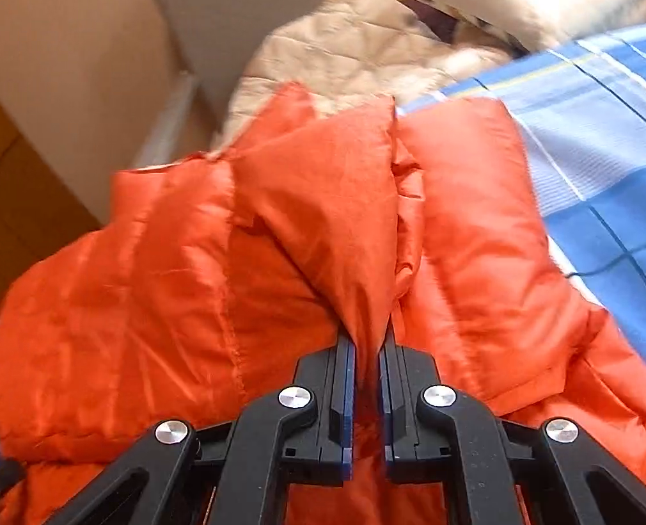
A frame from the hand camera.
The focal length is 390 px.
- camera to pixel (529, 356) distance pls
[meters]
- I'd say 0.117 meters.
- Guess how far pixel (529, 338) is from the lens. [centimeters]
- The camera is 12.0 centimeters from pixel (529, 338).
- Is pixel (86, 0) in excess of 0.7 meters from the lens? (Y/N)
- Y
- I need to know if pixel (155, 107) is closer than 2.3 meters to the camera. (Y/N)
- Y
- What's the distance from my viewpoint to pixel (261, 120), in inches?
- 11.9 inches.
